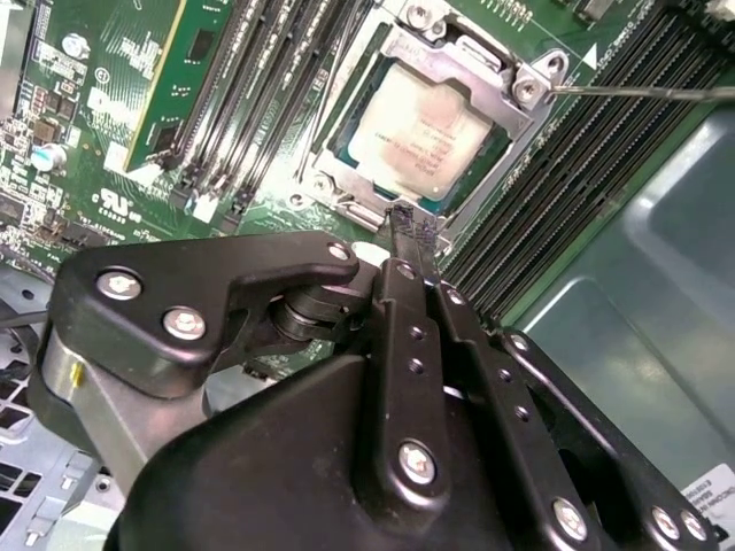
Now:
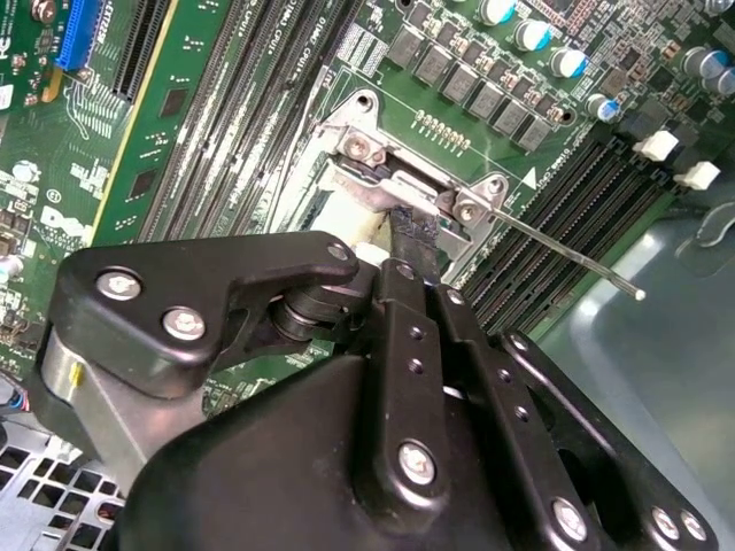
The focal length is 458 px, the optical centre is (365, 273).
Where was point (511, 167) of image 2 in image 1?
[572, 43]
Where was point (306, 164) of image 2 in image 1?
[364, 37]
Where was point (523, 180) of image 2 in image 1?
[583, 59]
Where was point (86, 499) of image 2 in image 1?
hidden
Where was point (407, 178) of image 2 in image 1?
[471, 44]
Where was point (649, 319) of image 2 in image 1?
[714, 199]
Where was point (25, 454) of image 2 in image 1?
hidden
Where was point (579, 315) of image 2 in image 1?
[633, 212]
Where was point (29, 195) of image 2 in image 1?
[76, 75]
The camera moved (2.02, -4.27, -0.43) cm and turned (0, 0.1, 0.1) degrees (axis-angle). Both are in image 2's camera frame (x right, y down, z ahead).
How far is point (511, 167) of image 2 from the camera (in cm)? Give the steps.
In image 1: (572, 43)
Lens distortion: small
With the camera's turn undone = (572, 43) rotated by (0, -0.1, -0.1) degrees = (571, 43)
Shift in y = 43 − 167 = -124 px
Pixels from centre = 43 − 273 = -230 px
Depth = (focal length × move down − pixels from centre × move ahead) ÷ shift = (458 × (-4.27) − (-230) × (-0.43)) ÷ (-124) = (-1955.66 − 98.9) ÷ (-124) = -2054.56 ÷ (-124) = 16.6 cm
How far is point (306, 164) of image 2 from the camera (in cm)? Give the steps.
In image 1: (364, 37)
Lens distortion: small
With the camera's turn undone = (364, 37) rotated by (0, -0.1, -0.1) degrees = (363, 37)
Shift in y = 37 − 164 = -127 px
Pixels from centre = 37 − 273 = -236 px
Depth = (focal length × move down − pixels from centre × move ahead) ÷ shift = (458 × (-4.27) − (-236) × (-0.43)) ÷ (-127) = (-1955.66 − 101.48) ÷ (-127) = -2057.14 ÷ (-127) = 16.2 cm
